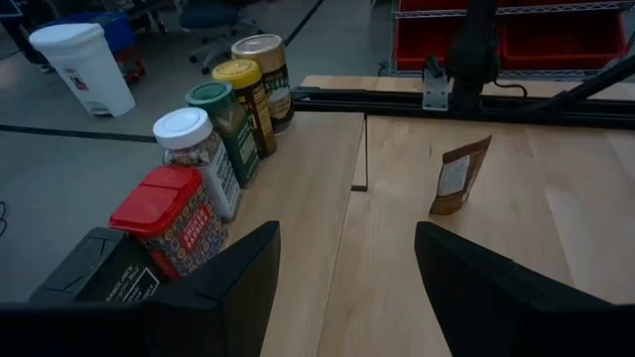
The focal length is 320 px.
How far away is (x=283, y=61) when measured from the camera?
36.9 cm

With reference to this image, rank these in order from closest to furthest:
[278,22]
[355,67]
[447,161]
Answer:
[447,161]
[355,67]
[278,22]

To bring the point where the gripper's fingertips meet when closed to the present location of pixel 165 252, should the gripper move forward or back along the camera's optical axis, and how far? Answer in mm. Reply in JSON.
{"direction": "forward", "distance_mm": 117}

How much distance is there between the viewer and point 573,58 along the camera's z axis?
167.3 centimetres

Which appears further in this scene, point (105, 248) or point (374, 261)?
point (374, 261)

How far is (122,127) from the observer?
7.687 ft

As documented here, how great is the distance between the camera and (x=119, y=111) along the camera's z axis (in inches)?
97.87

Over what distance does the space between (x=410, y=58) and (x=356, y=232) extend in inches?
68.44

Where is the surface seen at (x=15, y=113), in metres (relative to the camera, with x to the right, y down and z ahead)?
(-2.552, -0.569, 2.670)

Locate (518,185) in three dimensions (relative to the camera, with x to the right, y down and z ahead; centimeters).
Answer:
(31.6, 0.7, 50.7)

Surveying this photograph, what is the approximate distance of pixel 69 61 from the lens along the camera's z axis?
2.16 meters

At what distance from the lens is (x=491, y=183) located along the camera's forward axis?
51.6 cm

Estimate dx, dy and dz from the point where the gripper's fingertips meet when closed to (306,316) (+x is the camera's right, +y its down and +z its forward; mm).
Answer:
(-20, 83, 131)

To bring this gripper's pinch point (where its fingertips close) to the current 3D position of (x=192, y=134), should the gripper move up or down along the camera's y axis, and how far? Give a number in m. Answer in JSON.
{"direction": "up", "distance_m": 0.056}

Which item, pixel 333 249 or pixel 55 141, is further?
pixel 55 141

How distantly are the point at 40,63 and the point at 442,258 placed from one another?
14.054 ft

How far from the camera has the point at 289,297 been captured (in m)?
0.25

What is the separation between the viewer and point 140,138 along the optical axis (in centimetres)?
219.9

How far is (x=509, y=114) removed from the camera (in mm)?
621

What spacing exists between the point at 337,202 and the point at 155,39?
4240mm

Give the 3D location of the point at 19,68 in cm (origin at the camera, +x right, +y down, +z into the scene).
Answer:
(-321.0, -120.2, 340.5)

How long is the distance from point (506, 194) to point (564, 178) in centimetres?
10.4

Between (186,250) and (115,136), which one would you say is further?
(115,136)

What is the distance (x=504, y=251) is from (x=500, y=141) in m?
0.25

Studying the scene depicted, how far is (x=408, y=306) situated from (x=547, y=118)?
1.568ft

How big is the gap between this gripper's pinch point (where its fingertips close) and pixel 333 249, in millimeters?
177

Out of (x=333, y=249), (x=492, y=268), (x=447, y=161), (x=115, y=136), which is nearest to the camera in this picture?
(x=492, y=268)
